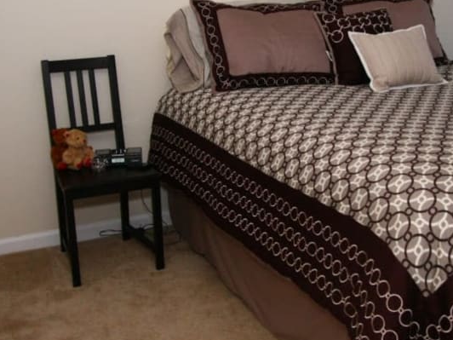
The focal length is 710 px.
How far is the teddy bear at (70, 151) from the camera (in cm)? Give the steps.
Opposite edges: (51, 151), (94, 151)
Real span ≈ 18.3 cm
Span in pixels = 94 − 51 = 43 px
Depth = focal length × real span / span in pixels = 710 × 18.3 / 43 = 302.2 cm
